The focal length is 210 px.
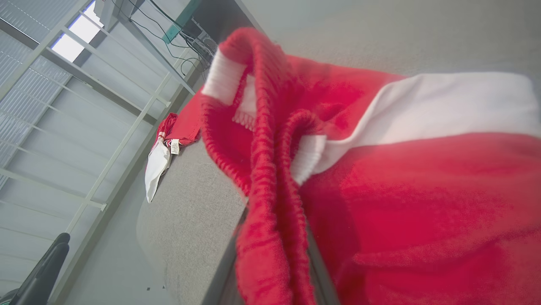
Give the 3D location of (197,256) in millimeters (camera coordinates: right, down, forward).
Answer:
(-83, 118, 237)

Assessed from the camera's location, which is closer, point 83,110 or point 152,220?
point 152,220

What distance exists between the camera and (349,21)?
282mm

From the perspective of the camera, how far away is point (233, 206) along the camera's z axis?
227 mm

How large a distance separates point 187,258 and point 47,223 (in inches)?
76.19

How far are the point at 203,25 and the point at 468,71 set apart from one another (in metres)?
1.206

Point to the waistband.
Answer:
(262, 178)

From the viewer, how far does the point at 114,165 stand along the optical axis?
1.650 m

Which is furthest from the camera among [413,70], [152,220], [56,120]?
[56,120]

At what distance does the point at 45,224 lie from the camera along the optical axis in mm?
1414

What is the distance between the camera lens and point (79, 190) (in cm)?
152.7

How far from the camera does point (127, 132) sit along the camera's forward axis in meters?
1.668

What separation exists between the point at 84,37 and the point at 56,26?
15.3cm

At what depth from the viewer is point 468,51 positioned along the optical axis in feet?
0.475

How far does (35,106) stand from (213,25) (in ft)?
4.320

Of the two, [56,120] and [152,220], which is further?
[56,120]

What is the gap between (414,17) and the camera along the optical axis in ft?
0.662

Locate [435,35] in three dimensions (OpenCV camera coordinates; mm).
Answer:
(139, -99, 172)
